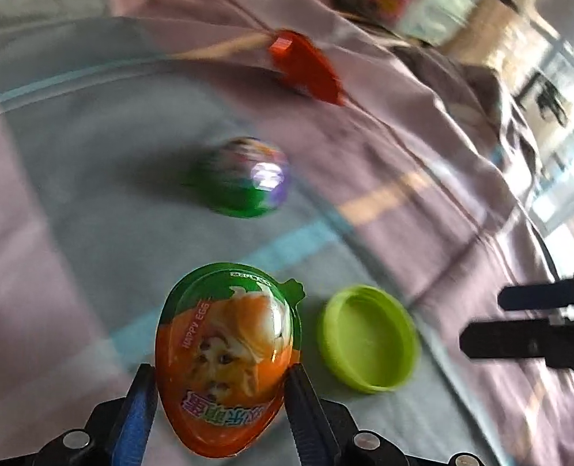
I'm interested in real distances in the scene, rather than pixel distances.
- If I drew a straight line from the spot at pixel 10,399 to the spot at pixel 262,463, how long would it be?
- 10.3 centimetres
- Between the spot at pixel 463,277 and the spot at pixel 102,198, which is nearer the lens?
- the spot at pixel 102,198
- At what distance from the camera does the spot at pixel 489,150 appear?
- 50.4 centimetres
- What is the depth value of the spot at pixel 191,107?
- 23.6 centimetres
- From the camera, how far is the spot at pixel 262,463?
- 11.8 centimetres
